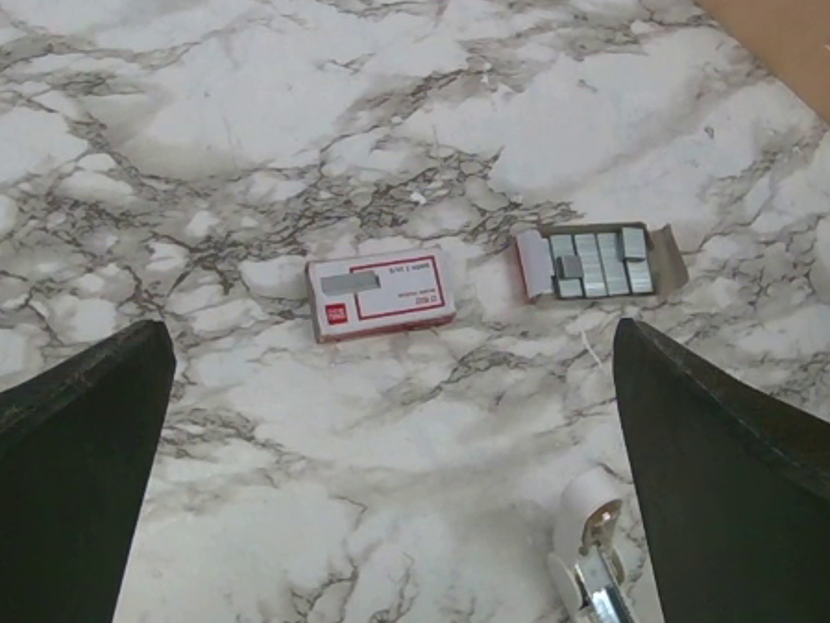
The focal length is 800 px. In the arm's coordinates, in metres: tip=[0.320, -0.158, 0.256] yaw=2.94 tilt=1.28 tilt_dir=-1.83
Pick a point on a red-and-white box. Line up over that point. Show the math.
Red-and-white box: at (379, 293)
Spot straight below the gripper: (311, 481)
Gap right in the image ≈ 0.027 m
Gap up in the image ≈ 0.086 m
Image right, in the arm's axes = (cos(yaw), sin(yaw)) = (cos(2.94), sin(2.94)) = (-0.980, 0.200)
Image up, in the arm's axes = (-sin(yaw), cos(yaw)) = (-0.200, -0.980)
Move = gap right × image right + gap up × image up = 0.027 × (-0.980, 0.200) + 0.086 × (-0.200, -0.980) = (-0.044, -0.079) m
New position = tip + move = (0.320, -0.158) + (-0.044, -0.079) = (0.276, -0.237) m
Distance to move = √((-0.044)² + (-0.079)²) = 0.090 m
Lined up to begin with (within 0.02 m)? 0.090 ≥ 0.02, so no
